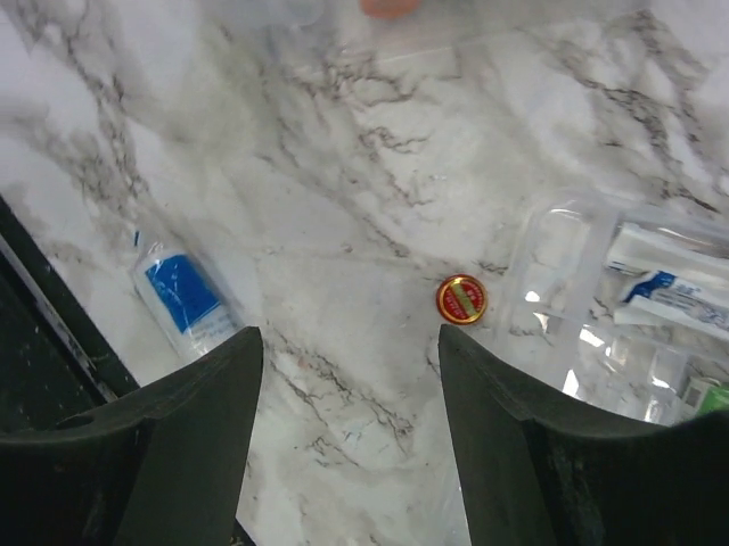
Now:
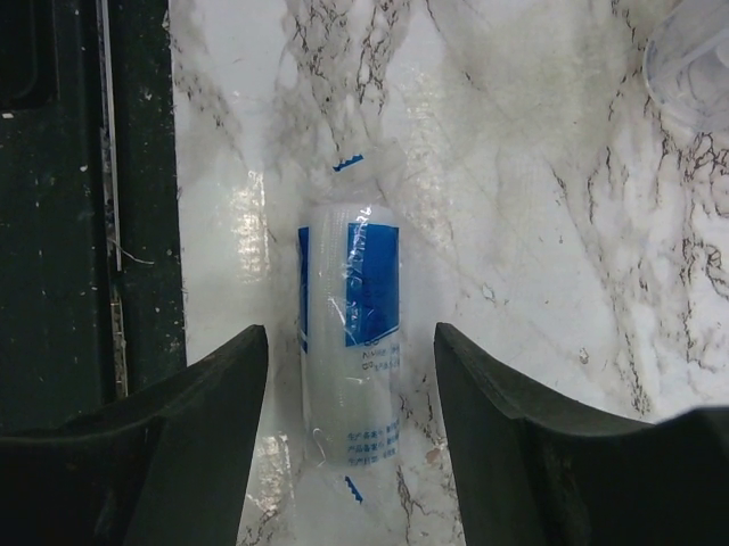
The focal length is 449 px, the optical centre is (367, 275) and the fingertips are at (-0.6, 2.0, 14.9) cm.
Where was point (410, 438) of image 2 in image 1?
[283, 360]
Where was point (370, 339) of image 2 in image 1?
[192, 322]
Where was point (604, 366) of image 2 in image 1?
[363, 245]
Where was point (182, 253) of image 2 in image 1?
[107, 338]
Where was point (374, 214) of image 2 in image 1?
[159, 256]
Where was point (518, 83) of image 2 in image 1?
[207, 121]
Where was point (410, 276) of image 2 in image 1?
[221, 270]
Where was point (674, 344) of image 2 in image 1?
[396, 202]
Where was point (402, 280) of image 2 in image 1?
[215, 275]
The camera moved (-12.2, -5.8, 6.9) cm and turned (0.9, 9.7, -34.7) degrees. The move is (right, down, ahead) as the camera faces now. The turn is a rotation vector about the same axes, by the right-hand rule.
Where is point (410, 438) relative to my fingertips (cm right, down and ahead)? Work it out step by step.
Match in image 1: (283, 360)
Lens distortion: small
With the camera's turn undone = (283, 360) rotated by (-0.9, -9.7, 34.7) degrees = (167, 282)
Shift in x = 167 - 410 = -243 px
Pixels from centre = 167 - 367 = -200 px
Depth = (focal length * move right - pixels from centre * move ahead) / shift = (449 * (-12.2) - (-200) * 6.9) / (-243) = (-5477.8 - (-1380)) / (-243) = -4097.8 / (-243) = 16.9 cm
Right of the camera = (x - centre x) * depth / focal length = (410 - 367) * 16.9 / 449 = 1.6 cm
Down from the camera = (y - centre y) * depth / focal length = (438 - 275) * 16.9 / 449 = 6.1 cm
From the fingertips = (right, down, depth) - fingertips = (1.6, 6.1, 16.9) - (-0.6, 2.0, 14.9) = (2.2, 4.1, 2.0) cm
Is that point where the fingertips would close? no
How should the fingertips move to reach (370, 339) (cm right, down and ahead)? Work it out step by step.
Match in image 1: (192, 322)
Lens distortion: small
With the camera's turn undone = (192, 322) rotated by (-0.9, -9.7, 34.7) degrees = (105, 192)
Shift in x = 105 - 370 = -265 px
Pixels from centre = 105 - 367 = -262 px
Depth = (focal length * move right - pixels from centre * move ahead) / shift = (449 * (-12.2) - (-262) * 6.9) / (-265) = (-5477.8 - (-1807.8)) / (-265) = -3670 / (-265) = 13.8 cm
Right of the camera = (x - centre x) * depth / focal length = (370 - 367) * 13.8 / 449 = 0.1 cm
Down from the camera = (y - centre y) * depth / focal length = (339 - 275) * 13.8 / 449 = 2.0 cm
From the fingertips = (right, down, depth) - fingertips = (0.1, 2.0, 13.8) - (-0.6, 2.0, 14.9) = (0.7, 0.0, -1.1) cm
Is that point where the fingertips would close? yes
